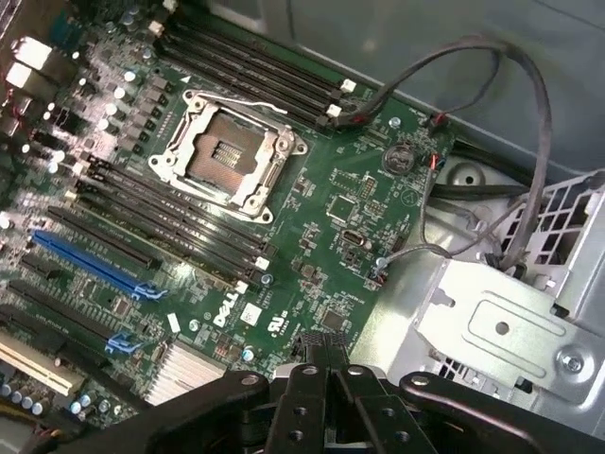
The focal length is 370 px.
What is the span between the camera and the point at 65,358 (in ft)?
0.829

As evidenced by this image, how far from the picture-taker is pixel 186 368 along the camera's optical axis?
0.258 metres

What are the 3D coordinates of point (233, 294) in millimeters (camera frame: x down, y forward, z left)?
(45, 269, 49)

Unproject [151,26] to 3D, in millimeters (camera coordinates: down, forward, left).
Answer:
(-147, 264, 107)

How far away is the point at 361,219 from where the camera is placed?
0.267m

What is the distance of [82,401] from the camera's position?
0.865ft

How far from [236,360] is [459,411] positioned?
202 mm

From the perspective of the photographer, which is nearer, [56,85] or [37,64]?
[37,64]

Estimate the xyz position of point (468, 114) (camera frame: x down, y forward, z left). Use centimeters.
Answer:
(-7.9, 25.1, -11.3)

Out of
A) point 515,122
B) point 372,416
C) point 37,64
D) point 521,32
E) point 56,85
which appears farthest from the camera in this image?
point 56,85

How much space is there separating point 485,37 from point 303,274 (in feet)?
0.578

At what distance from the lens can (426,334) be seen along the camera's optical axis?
183 mm

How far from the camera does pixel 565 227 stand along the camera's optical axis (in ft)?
0.672

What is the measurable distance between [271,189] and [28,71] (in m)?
0.190

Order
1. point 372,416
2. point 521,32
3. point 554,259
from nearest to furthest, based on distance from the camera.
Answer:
point 372,416, point 521,32, point 554,259

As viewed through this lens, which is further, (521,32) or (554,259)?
(554,259)

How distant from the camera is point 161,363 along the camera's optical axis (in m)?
0.267

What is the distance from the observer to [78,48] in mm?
288

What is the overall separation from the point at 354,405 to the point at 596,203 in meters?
0.182

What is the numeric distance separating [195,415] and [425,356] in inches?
7.33

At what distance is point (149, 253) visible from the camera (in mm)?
275

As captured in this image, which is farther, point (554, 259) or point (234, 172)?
point (234, 172)

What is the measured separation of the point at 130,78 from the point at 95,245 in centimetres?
12.7
